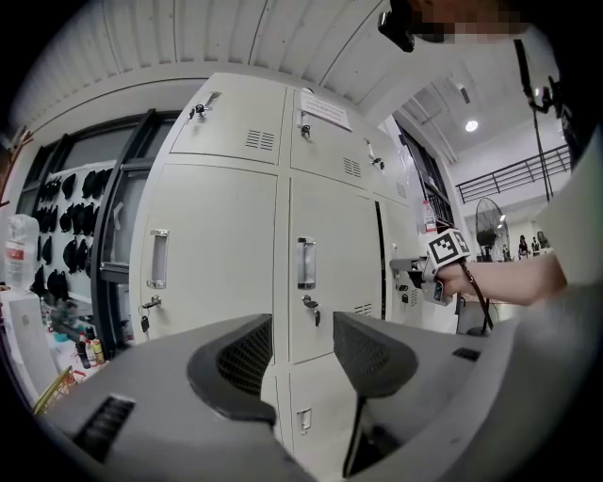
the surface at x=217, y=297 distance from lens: 22.7 cm
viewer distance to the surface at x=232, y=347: 6.2 cm
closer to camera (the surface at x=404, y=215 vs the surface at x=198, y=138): The surface at x=198, y=138
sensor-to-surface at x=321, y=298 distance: 30.4 cm
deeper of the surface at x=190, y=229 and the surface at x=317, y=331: The surface at x=317, y=331
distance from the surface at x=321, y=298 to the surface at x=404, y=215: 49.2 cm
